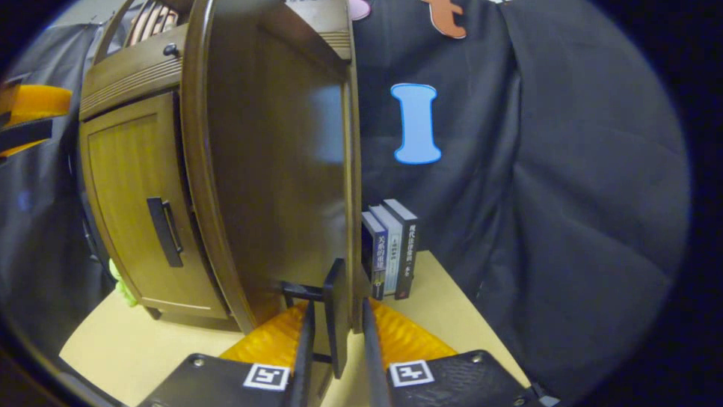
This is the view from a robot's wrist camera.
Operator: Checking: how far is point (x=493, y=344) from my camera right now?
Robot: It's about 38.0 cm away.
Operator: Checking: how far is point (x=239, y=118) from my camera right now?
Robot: It's about 9.2 cm away.
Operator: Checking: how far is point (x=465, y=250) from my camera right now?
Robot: It's about 87.3 cm away.
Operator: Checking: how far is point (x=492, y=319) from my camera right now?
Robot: It's about 82.3 cm away.
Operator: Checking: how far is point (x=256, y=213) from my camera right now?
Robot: It's about 11.1 cm away.
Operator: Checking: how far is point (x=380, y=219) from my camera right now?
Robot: It's about 56.0 cm away.
